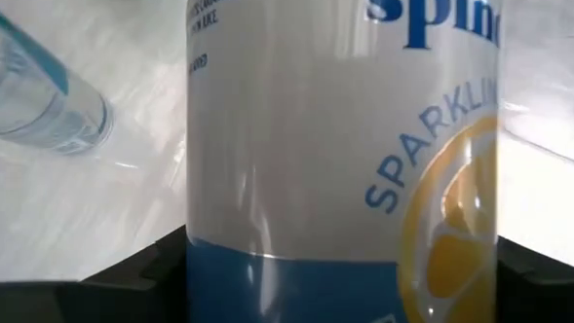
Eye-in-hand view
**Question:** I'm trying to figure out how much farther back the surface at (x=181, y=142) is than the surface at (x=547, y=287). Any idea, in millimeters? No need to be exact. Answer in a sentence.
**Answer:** The range offset of the surface at (x=181, y=142) beyond the surface at (x=547, y=287) is 197 mm.

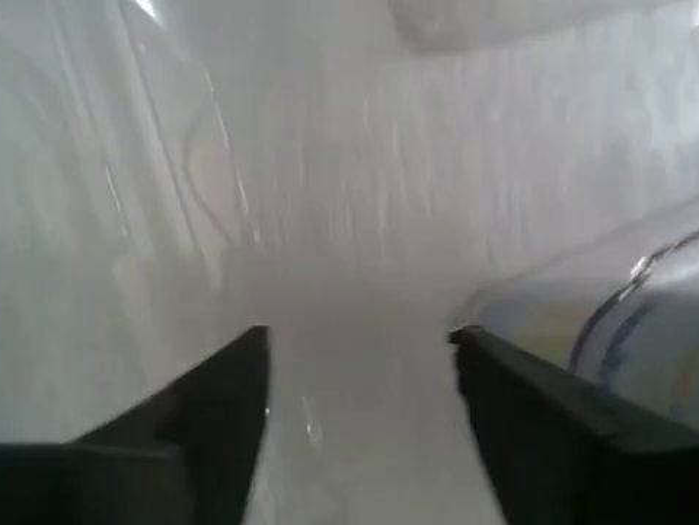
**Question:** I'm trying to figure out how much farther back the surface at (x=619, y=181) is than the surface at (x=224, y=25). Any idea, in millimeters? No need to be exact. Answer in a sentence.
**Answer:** The range offset of the surface at (x=619, y=181) beyond the surface at (x=224, y=25) is 35 mm.

